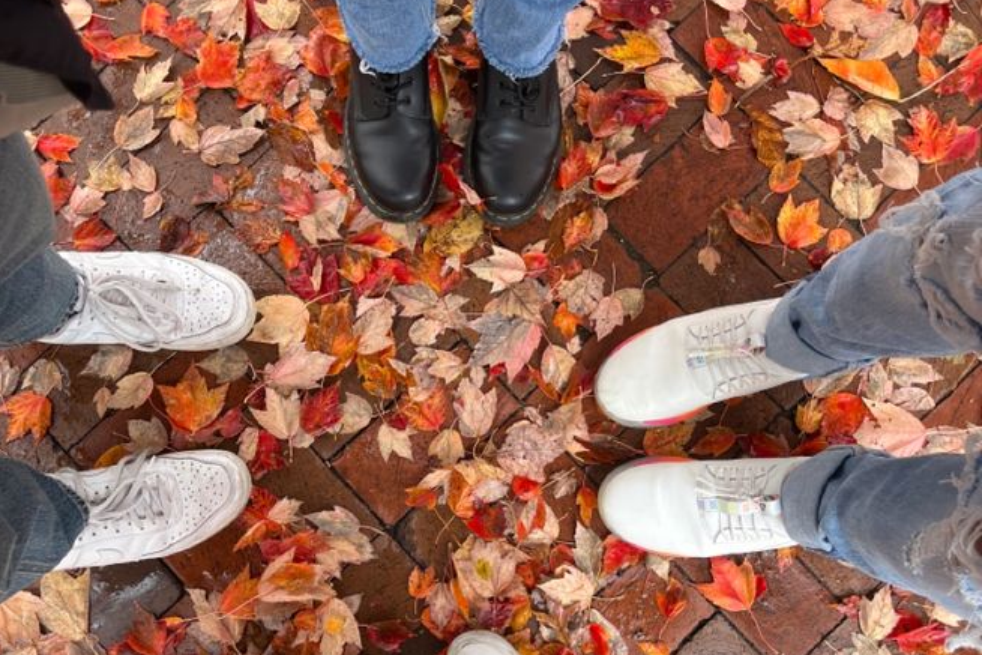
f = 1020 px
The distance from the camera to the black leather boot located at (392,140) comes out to 1.14 m.
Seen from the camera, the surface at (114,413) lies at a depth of 1.22 m.
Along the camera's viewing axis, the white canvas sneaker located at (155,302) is 1.14 m out.
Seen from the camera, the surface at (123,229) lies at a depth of 1.22 m.
